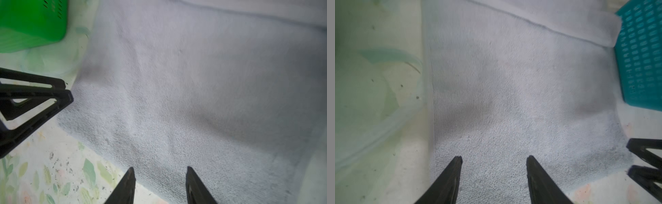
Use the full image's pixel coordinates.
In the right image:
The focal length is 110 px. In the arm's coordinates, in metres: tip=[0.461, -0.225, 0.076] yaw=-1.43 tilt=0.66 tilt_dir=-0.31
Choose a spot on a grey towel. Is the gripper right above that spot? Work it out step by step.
Grey towel: pixel (511, 88)
Spot straight below the gripper: (478, 145)
Error right in the image: about 0.046 m
Error up in the image: about 0.072 m
Image right, in the arm's axes = (cos(yaw), sin(yaw)) = (cos(-1.43), sin(-1.43)) = (0.140, -0.990)
Image up, in the arm's axes = (-sin(yaw), cos(yaw)) = (0.990, 0.140)
Move = error right * image right + error up * image up = 0.046 * (0.140, -0.990) + 0.072 * (0.990, 0.140) = (0.078, -0.035) m
New position = tip + move = (0.461, -0.225) + (0.078, -0.035) = (0.539, -0.260) m
Distance to move = sqrt(0.078^2 + (-0.035)^2) = 0.085 m
Lined up (within 0.02 m)? 0.085 >= 0.02, so no
